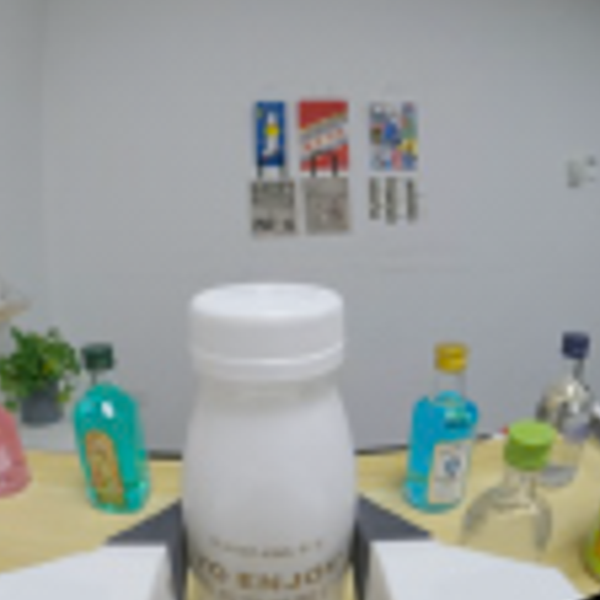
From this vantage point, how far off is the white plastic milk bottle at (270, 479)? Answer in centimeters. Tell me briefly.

Measured from the camera, the white plastic milk bottle at (270, 479) is 9.5 centimeters away.

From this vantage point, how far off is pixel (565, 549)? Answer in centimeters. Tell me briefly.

Measured from the camera, pixel (565, 549) is 19.6 centimeters away.

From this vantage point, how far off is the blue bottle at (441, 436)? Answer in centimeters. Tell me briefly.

Measured from the camera, the blue bottle at (441, 436) is 23.8 centimeters away.

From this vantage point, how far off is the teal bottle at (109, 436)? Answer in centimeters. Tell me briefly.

Measured from the camera, the teal bottle at (109, 436) is 23.3 centimeters away.

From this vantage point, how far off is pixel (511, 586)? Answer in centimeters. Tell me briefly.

Measured from the camera, pixel (511, 586) is 7.0 centimeters away.

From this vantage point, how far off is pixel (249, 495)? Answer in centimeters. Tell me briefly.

Measured from the camera, pixel (249, 495) is 9.5 centimeters away.

